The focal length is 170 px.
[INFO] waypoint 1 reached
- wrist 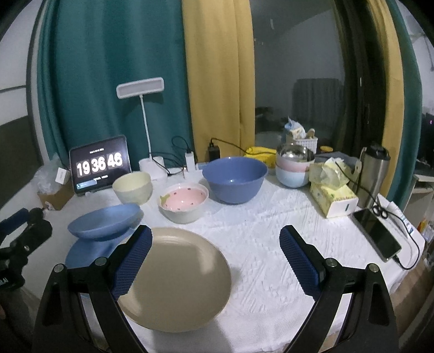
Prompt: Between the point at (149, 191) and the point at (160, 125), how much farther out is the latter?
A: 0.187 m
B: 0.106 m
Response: B: 0.106 m

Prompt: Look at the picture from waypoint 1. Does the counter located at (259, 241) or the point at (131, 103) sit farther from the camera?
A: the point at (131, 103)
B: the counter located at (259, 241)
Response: A: the point at (131, 103)

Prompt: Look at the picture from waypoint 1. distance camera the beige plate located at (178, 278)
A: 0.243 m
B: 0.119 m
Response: A: 0.243 m

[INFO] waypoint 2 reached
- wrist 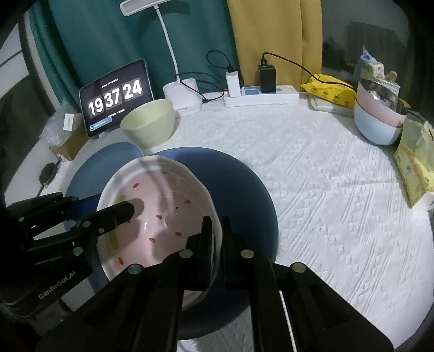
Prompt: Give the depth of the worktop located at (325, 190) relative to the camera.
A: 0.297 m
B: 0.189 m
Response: B: 0.189 m

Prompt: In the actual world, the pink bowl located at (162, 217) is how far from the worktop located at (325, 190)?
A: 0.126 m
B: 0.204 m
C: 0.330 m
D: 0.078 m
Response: B: 0.204 m

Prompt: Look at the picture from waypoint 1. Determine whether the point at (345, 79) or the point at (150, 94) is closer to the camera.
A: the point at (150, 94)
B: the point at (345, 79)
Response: A: the point at (150, 94)

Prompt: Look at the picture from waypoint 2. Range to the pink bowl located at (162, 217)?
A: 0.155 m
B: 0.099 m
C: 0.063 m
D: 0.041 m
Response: A: 0.155 m

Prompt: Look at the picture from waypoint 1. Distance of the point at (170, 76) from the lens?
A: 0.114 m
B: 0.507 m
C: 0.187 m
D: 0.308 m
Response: B: 0.507 m

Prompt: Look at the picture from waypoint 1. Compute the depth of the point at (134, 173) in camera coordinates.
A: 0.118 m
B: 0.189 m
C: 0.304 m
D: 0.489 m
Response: D: 0.489 m

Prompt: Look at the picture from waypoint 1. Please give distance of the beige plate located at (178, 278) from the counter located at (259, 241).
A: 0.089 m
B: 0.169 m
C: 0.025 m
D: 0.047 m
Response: B: 0.169 m

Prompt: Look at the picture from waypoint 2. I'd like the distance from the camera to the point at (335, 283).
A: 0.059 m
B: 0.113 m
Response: B: 0.113 m

